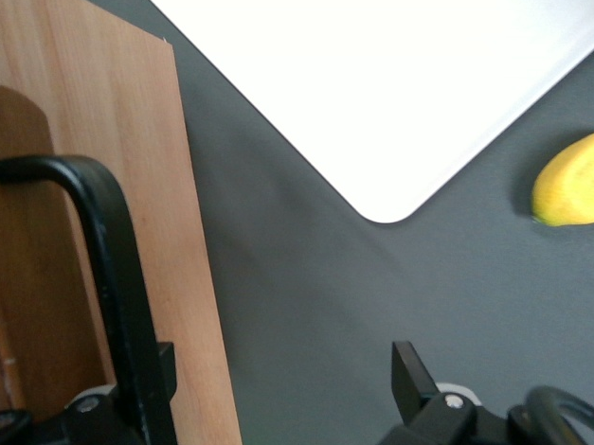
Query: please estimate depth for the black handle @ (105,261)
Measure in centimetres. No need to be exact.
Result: 10 cm
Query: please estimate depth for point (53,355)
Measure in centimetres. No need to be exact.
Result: 12 cm
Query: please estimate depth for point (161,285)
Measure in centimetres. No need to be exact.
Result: 19 cm
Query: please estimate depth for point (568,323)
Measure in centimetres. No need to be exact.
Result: 32 cm
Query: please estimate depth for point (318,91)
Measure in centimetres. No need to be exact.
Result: 34 cm
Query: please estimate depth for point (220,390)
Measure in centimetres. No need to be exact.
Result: 23 cm
